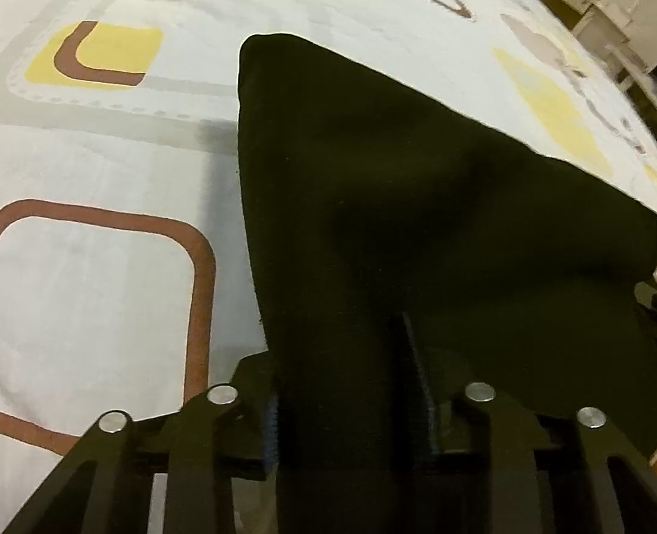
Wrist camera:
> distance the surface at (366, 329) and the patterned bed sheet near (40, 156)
16.2 cm.
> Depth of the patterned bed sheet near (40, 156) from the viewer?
13.1 cm.
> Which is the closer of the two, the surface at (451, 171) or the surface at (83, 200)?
The surface at (83, 200).
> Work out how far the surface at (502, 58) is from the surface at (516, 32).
23.2 cm.
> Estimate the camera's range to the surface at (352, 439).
9.8 cm.
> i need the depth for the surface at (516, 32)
53.7 cm.
